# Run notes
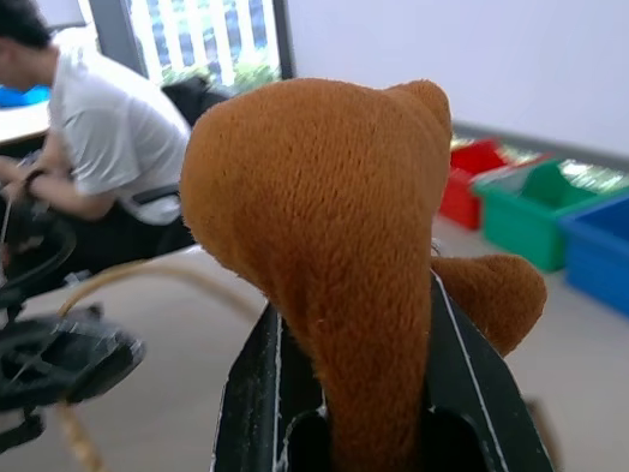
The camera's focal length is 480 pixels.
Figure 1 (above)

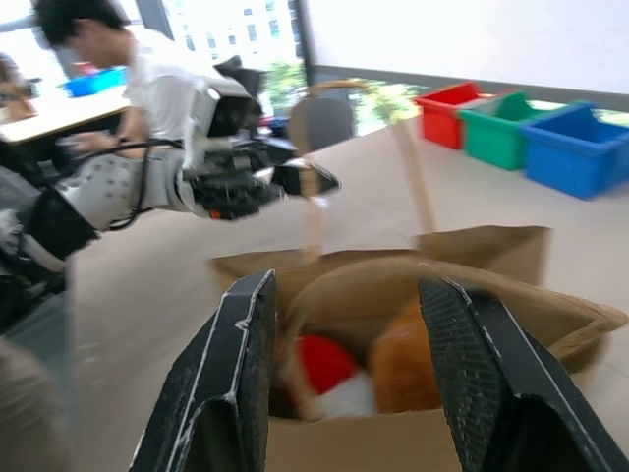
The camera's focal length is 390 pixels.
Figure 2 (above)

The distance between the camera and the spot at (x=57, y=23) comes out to 93.7 centimeters.
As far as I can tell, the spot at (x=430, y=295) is 9.3 centimeters from the camera.
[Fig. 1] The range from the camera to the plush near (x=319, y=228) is 6.1 centimeters.
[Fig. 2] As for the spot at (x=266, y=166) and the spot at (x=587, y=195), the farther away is the spot at (x=587, y=195).
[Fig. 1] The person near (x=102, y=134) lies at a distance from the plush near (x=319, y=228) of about 110.3 centimeters.
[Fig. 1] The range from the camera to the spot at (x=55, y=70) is 103.6 centimeters.
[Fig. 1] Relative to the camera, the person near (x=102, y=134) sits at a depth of 103.0 centimeters.
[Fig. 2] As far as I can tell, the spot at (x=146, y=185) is 38.0 centimeters from the camera.
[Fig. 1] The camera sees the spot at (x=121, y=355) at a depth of 14.6 centimeters.
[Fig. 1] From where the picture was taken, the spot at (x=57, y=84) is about 100.8 centimeters away.
